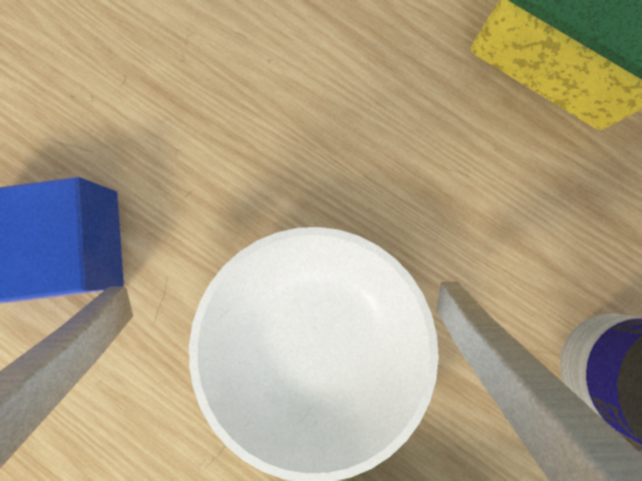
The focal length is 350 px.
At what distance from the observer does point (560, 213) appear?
0.15m

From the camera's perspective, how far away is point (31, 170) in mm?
161

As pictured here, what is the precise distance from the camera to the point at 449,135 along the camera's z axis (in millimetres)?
157

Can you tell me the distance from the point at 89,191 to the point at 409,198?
0.13 m

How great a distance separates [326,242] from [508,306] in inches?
3.26

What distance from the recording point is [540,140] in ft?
0.51

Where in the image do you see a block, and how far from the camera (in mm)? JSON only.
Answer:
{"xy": [58, 239], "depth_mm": 131}

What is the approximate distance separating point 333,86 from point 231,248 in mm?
86

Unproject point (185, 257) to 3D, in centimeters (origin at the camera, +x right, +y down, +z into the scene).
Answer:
(-6.0, 0.7, 15.5)

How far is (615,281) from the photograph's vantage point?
5.87 inches

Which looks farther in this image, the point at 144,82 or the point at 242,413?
the point at 144,82

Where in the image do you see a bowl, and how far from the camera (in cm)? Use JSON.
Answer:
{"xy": [313, 355], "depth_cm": 14.6}

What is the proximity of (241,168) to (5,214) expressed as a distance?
0.09 metres

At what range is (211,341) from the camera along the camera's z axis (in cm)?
13.5

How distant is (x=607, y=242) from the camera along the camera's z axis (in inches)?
5.93

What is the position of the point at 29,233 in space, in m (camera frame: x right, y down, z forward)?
(-0.108, -0.002, 0.131)

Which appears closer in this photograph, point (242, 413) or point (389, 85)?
point (242, 413)

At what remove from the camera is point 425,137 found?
15.7cm
